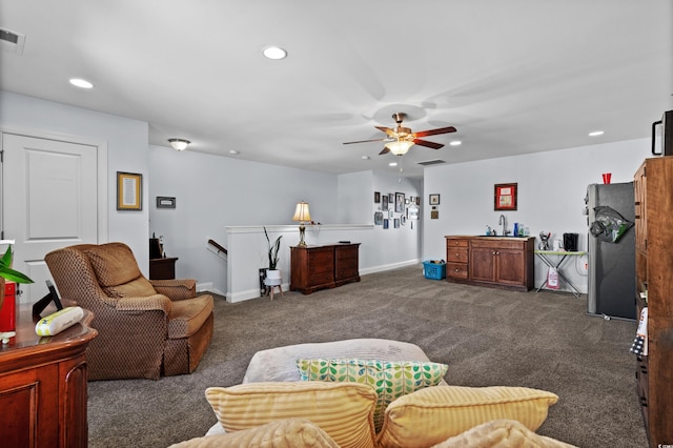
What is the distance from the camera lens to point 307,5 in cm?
187

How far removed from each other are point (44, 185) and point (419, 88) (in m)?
3.84

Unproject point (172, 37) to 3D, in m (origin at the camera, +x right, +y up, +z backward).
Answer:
(-1.10, 1.26, -2.19)

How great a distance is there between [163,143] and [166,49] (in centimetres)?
321

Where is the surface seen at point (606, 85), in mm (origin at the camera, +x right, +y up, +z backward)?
(2449, 1256, -2953)

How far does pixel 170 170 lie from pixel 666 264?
6.01m

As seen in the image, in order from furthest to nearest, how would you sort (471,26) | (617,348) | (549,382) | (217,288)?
(217,288), (617,348), (549,382), (471,26)

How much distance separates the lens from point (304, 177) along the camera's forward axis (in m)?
7.61

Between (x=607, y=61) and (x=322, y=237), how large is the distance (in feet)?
15.7

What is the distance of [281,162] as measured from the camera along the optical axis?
672 cm

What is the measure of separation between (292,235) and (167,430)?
410 cm

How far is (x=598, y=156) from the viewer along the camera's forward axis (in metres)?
5.26

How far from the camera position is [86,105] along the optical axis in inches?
136

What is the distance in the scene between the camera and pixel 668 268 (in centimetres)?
164

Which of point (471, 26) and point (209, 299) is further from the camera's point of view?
point (209, 299)

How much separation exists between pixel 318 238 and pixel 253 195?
162cm

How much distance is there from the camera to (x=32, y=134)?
3215 millimetres

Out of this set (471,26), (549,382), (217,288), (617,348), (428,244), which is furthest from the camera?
(428,244)

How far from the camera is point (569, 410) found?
209 cm

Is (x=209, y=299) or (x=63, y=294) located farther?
(x=209, y=299)

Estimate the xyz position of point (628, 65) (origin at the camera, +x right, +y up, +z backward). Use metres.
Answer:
(2.31, 1.25, -2.57)

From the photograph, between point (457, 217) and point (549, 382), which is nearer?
point (549, 382)

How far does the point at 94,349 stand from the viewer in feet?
7.90
